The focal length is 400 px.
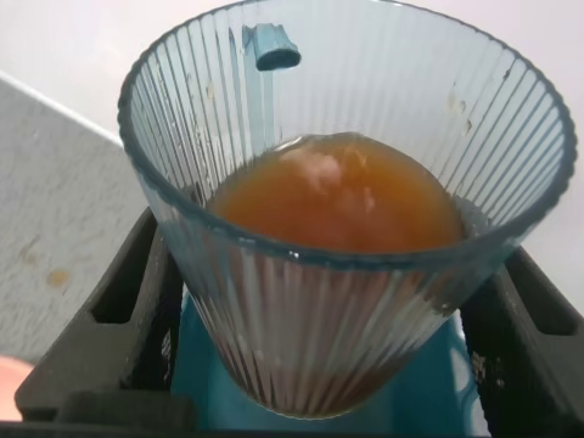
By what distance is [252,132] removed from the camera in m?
0.130

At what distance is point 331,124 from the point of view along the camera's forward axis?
5.42 inches

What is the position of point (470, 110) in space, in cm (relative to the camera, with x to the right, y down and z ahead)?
(4.9, -3.0, 11.0)

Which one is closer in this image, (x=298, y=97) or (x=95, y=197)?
(x=298, y=97)

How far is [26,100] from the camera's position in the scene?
54.4cm

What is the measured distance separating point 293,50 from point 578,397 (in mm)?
109

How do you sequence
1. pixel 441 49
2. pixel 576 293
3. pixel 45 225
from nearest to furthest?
pixel 441 49 → pixel 576 293 → pixel 45 225

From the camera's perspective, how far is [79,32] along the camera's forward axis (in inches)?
17.97

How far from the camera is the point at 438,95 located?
0.384 ft

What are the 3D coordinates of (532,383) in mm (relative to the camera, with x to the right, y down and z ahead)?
(44, 30, 73)

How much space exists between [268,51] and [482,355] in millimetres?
101

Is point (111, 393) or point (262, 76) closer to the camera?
point (111, 393)

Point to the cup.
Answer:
(341,231)

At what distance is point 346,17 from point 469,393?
0.881 feet

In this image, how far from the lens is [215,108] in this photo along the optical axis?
11.6 centimetres

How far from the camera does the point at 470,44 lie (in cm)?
10.6

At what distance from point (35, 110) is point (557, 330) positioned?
0.633m

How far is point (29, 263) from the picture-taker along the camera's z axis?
37.2cm
